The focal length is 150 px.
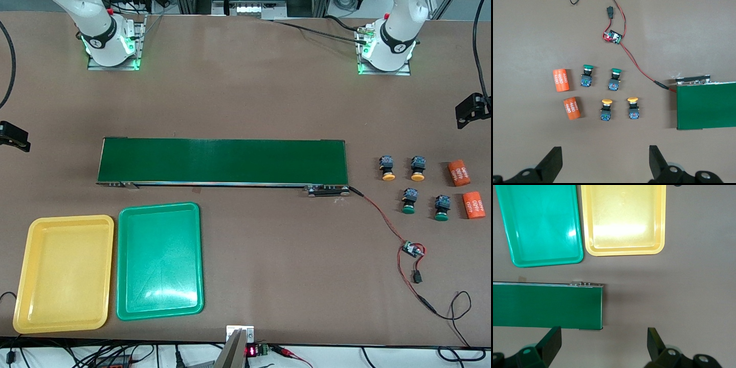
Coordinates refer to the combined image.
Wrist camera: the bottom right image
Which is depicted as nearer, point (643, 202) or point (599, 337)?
point (643, 202)

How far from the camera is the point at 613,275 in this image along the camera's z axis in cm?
53.6

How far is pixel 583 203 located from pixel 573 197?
42 millimetres

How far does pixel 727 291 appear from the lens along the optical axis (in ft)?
1.79

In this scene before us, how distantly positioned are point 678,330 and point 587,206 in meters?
0.56

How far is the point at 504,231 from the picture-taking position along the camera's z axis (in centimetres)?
51.0

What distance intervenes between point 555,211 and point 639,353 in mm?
622

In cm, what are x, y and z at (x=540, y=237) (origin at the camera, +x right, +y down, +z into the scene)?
(-26.4, -13.7, 51.2)

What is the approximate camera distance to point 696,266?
0.53 metres

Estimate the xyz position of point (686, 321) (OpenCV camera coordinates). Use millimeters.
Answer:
(279, 172, 570)

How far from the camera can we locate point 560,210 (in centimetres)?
49.3

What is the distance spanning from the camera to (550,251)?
1.709 ft

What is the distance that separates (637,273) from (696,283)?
0.734ft

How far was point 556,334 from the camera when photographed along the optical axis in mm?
138

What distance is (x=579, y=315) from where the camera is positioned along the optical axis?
0.49m

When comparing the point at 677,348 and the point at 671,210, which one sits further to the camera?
the point at 677,348

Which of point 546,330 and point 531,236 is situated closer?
point 531,236
